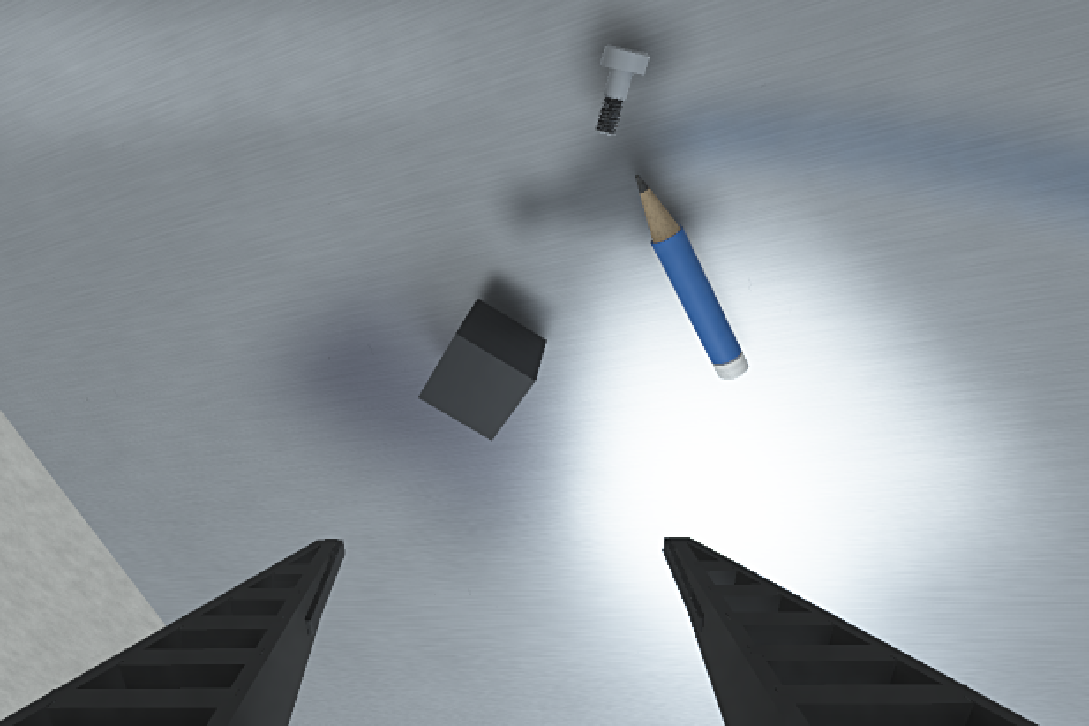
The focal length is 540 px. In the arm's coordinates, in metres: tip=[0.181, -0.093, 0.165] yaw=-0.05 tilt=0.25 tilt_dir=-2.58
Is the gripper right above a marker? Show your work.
Marker: pixel (692, 288)
Going straight down, the gripper lands at: (559, 319)
Gap right in the picture: about 0.051 m
Gap up in the picture: about 0.023 m
Picture right, in the arm's axes = (cos(yaw), sin(yaw)) = (cos(-0.05), sin(-0.05)) = (0.999, -0.050)
Picture up, in the arm's axes = (-sin(yaw), cos(yaw)) = (0.050, 0.999)
Move = gap right * picture right + gap up * picture up = 0.051 * (0.999, -0.050) + 0.023 * (0.050, 0.999) = (0.052, 0.020) m
Goal = tip + move = (0.181, -0.093) + (0.052, 0.020) = (0.233, -0.073) m
Distance to move = sqrt(0.052^2 + 0.020^2) = 0.056 m
Lined up (within 0.02 m)? 0.056 >= 0.02, so no
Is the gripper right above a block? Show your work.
Block: pixel (486, 370)
Going straight down, the gripper lands at: (559, 319)
Gap right in the picture: about -0.026 m
Gap up in the picture: about -0.007 m
Picture right, in the arm's axes = (cos(yaw), sin(yaw)) = (cos(-0.05), sin(-0.05)) = (0.999, -0.050)
Picture up, in the arm's axes = (-sin(yaw), cos(yaw)) = (0.050, 0.999)
Move = gap right * picture right + gap up * picture up = -0.026 * (0.999, -0.050) + (-0.007) * (0.050, 0.999) = (-0.026, -0.006) m
Goal = tip + move = (0.181, -0.093) + (-0.026, -0.006) = (0.155, -0.099) m
Distance to move = sqrt((-0.026)^2 + (-0.006)^2) = 0.027 m
Lined up (within 0.02 m)? 0.027 >= 0.02, so no
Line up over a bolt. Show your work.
Bolt: pixel (618, 83)
Going straight down, the gripper lands at: (559, 319)
Gap right in the picture: about 0.017 m
Gap up in the picture: about 0.093 m
Picture right, in the arm's axes = (cos(yaw), sin(yaw)) = (cos(-0.05), sin(-0.05)) = (0.999, -0.050)
Picture up, in the arm's axes = (-sin(yaw), cos(yaw)) = (0.050, 0.999)
Move = gap right * picture right + gap up * picture up = 0.017 * (0.999, -0.050) + 0.093 * (0.050, 0.999) = (0.022, 0.092) m
Goal = tip + move = (0.181, -0.093) + (0.022, 0.092) = (0.203, -0.001) m
Distance to move = sqrt(0.022^2 + 0.092^2) = 0.095 m
Lined up to begin with (within 0.02 m)? 0.095 >= 0.02, so no
